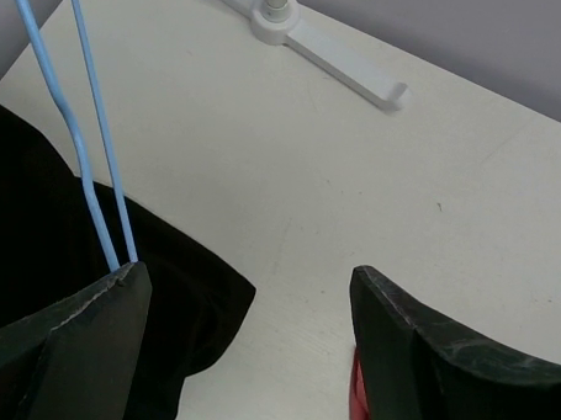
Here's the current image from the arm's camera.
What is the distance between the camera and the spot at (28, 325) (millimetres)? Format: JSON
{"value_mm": 94}

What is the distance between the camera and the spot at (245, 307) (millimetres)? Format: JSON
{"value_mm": 484}

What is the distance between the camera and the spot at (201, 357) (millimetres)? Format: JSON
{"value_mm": 454}

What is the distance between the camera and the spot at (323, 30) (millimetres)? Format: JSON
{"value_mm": 594}

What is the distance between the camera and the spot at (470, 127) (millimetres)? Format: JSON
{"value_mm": 576}

